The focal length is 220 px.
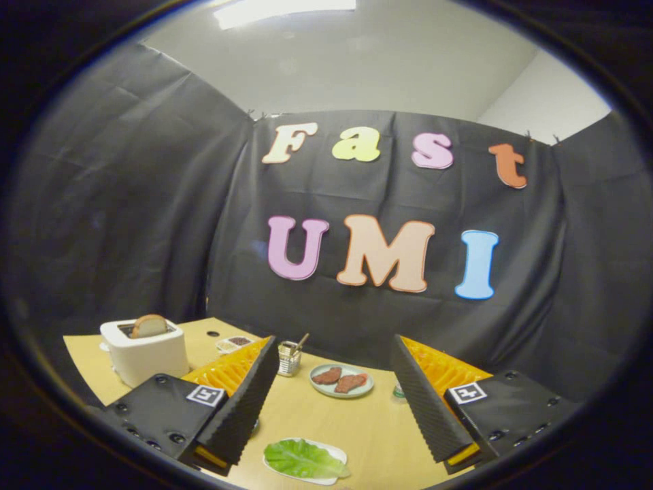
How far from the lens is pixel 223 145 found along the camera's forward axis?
105.1cm

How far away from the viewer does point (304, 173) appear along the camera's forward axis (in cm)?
96.5

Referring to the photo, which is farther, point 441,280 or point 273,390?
point 441,280

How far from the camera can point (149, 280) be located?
740 millimetres

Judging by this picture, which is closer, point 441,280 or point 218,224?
point 441,280

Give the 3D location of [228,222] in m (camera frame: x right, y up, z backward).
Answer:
(-0.510, 0.135, -1.083)

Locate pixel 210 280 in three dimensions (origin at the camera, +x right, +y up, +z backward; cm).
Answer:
(-61.6, -20.5, -105.6)

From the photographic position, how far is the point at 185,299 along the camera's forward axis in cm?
93.2

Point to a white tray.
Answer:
(335,453)

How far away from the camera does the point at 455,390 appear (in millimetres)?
59

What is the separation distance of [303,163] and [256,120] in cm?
66.9

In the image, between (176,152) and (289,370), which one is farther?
(176,152)

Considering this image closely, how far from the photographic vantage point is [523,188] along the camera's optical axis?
2.037 ft

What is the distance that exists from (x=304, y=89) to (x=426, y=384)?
2.634m

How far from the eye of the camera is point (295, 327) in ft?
2.931

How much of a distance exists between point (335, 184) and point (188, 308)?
99.8 centimetres

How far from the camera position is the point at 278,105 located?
186.4 centimetres

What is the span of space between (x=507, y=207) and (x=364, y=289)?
27.06 inches
